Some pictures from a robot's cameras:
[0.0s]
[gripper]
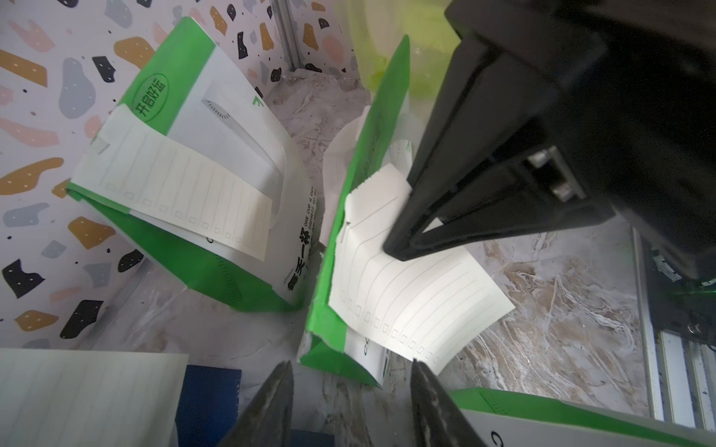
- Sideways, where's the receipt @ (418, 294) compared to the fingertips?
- 3.4 cm to the right
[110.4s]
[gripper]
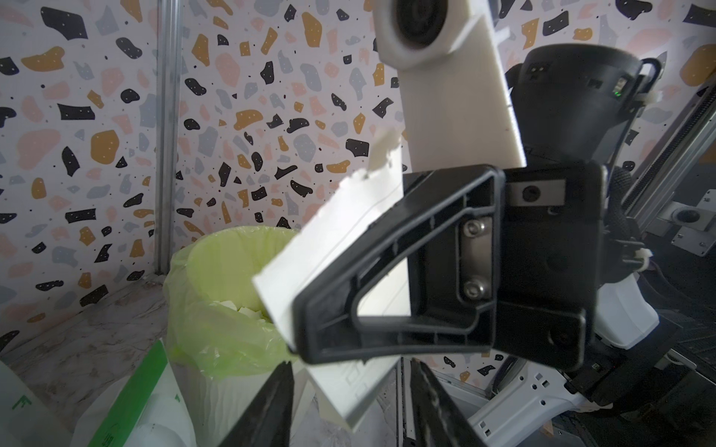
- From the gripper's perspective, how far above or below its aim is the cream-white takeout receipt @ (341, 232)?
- 6.0 cm up
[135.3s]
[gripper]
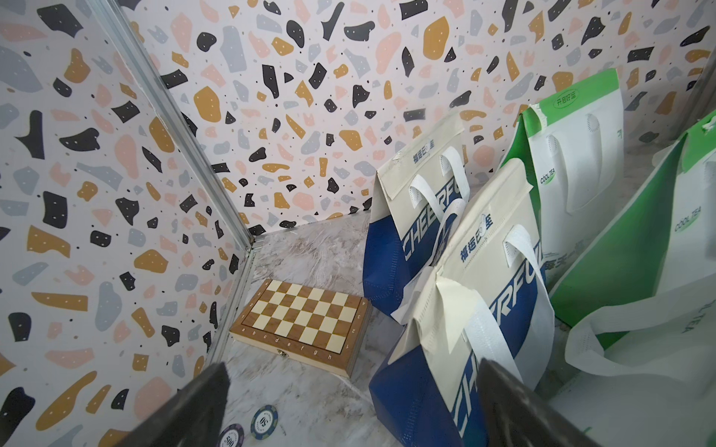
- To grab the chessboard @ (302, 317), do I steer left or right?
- Left
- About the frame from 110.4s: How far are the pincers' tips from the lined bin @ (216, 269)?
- 41.5 cm
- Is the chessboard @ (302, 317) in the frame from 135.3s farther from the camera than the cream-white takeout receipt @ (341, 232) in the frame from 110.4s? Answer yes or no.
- Yes
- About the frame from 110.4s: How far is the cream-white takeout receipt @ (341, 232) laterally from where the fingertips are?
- 0.3 cm to the left
